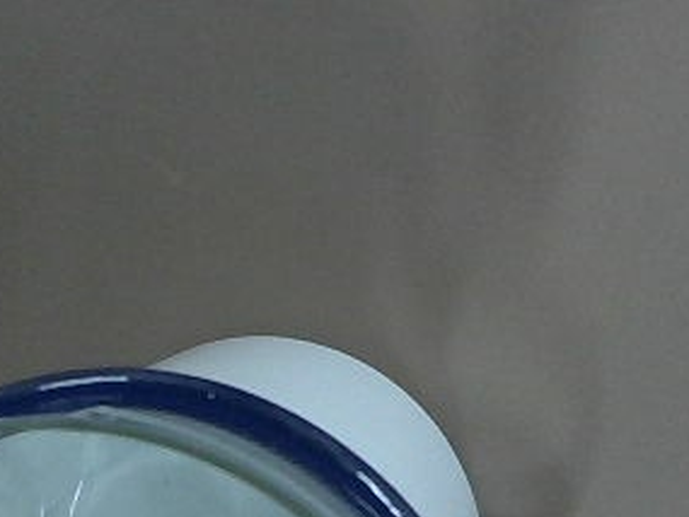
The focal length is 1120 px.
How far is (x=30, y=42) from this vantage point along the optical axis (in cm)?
26.6

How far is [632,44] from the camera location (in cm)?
24.6

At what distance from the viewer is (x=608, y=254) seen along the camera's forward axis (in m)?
0.249

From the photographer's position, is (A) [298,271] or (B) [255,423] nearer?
(B) [255,423]

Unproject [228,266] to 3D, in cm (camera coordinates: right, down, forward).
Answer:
(-2.7, 0.2, 26.2)

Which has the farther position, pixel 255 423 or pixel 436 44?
pixel 436 44

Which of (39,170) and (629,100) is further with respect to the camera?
(39,170)

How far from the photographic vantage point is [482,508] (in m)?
0.256

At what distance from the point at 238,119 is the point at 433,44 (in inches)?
1.90

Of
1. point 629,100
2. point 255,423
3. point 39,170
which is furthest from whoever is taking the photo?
point 39,170

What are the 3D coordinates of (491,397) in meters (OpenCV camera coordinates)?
(0.033, 0.031, 0.254)

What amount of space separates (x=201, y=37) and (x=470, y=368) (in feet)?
0.322

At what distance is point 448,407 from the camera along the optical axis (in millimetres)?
256

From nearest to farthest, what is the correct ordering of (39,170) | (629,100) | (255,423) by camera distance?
1. (255,423)
2. (629,100)
3. (39,170)

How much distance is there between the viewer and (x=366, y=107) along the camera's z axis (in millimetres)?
255

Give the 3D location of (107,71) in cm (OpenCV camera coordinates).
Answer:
(-5.6, -4.4, 26.4)

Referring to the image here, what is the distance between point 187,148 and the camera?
10.31 inches

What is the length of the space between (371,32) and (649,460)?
0.374 feet

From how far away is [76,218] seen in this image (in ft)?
0.875

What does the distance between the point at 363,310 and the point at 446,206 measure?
0.099 feet

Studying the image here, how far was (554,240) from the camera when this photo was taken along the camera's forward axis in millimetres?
250

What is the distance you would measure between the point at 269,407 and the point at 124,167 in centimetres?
11.8

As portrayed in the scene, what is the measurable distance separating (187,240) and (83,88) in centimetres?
4.4
